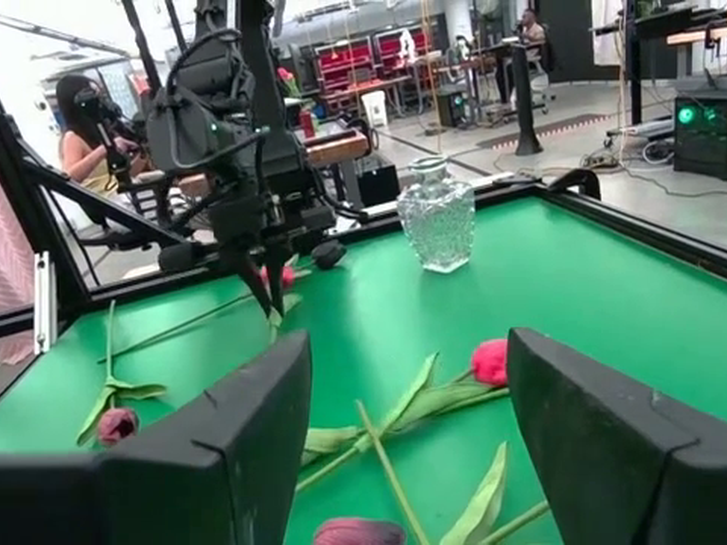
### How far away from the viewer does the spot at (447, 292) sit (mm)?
540 mm

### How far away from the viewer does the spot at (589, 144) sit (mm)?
4438 mm

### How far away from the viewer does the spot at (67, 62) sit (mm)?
4461 mm

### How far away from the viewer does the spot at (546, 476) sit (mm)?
88 mm

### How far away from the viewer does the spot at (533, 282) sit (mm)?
518 mm

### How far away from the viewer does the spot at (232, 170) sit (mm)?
477 mm

